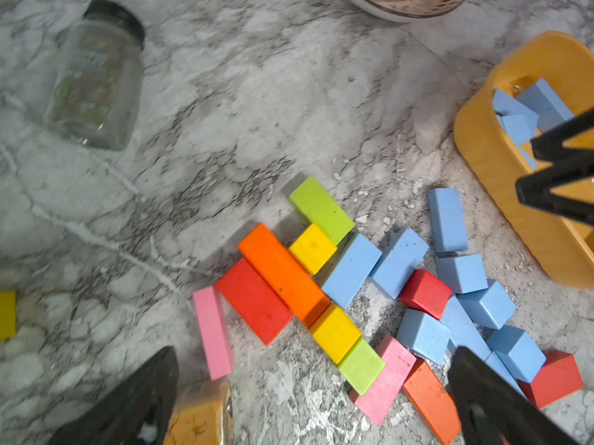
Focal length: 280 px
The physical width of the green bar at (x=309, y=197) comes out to 2.8 cm.
